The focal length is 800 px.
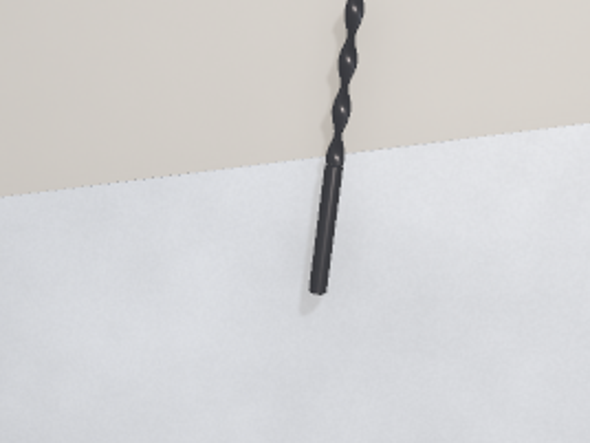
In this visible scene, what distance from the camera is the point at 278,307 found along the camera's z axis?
0.551 ft

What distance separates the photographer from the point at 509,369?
0.548 ft

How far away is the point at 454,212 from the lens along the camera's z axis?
16.2 centimetres

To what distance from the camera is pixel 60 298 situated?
17.1cm

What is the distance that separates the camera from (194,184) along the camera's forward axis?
6.48 inches

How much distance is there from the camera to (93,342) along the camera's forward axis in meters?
0.173

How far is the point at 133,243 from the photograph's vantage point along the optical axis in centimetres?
16.8
